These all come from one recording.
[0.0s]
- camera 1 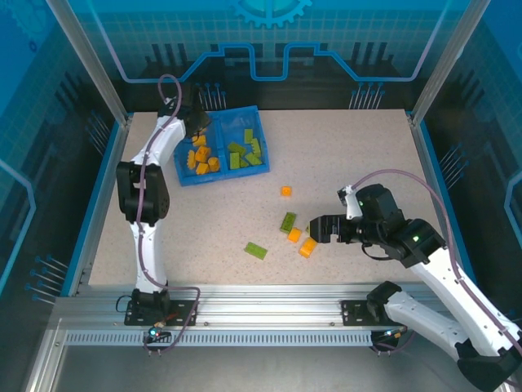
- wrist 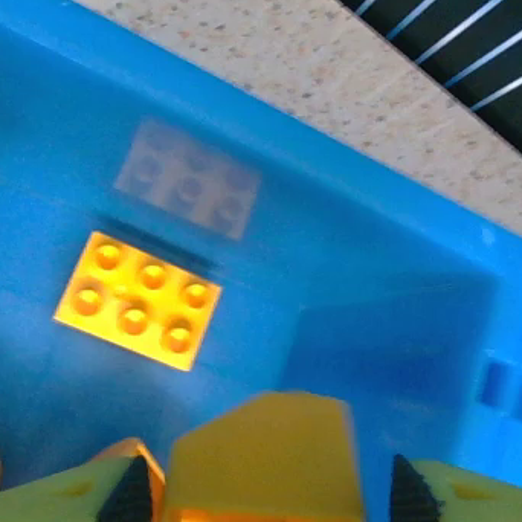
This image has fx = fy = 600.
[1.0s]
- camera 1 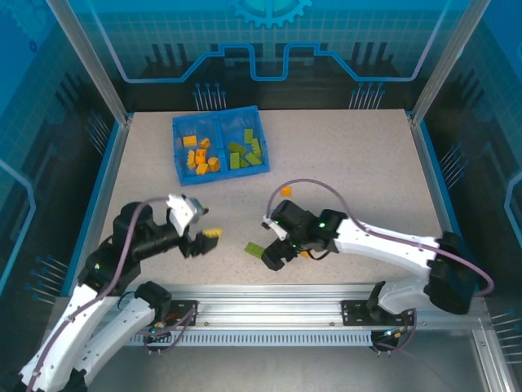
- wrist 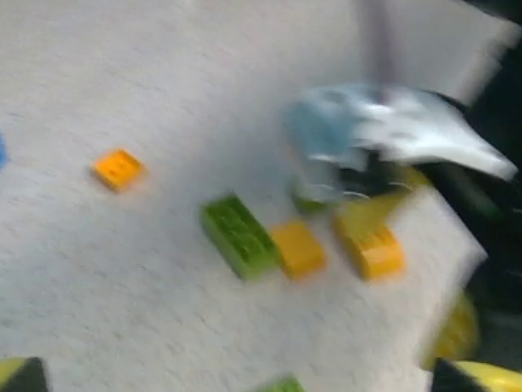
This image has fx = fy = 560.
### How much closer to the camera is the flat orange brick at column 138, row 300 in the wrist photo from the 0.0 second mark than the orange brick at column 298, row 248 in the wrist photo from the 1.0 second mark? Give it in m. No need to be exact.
0.22

